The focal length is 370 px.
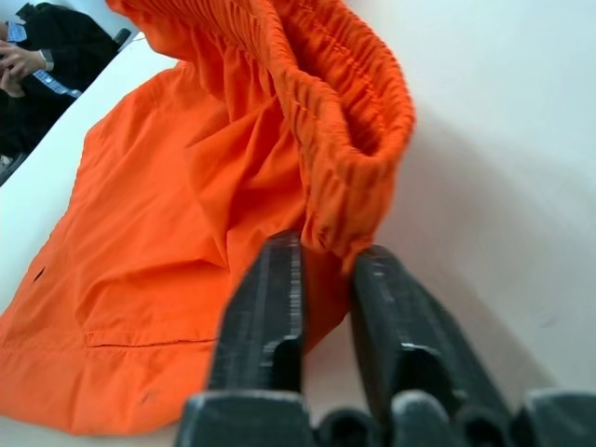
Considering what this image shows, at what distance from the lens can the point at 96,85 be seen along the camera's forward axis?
1.944 ft

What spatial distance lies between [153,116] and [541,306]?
0.984 ft

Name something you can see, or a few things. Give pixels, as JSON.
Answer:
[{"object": "seated person", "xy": [38, 57]}]

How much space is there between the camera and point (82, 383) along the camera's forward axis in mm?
173

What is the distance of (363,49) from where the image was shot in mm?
103

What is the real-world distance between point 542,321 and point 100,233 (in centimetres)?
25.8

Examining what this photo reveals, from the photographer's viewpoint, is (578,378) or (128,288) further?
(128,288)

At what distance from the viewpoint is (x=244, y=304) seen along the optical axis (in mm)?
66

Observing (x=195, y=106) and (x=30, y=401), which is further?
(x=195, y=106)

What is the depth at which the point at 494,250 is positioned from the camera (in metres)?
0.115

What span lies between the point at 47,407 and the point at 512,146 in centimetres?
23.7

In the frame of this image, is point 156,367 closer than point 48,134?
Yes

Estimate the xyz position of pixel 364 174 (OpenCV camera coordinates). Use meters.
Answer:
(0.014, -0.009, 0.071)

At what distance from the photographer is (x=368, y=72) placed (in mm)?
100

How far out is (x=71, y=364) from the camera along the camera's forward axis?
18.7 centimetres

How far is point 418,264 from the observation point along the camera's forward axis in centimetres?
12.5

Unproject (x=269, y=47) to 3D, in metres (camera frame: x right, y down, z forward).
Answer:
(-0.006, -0.049, 0.103)
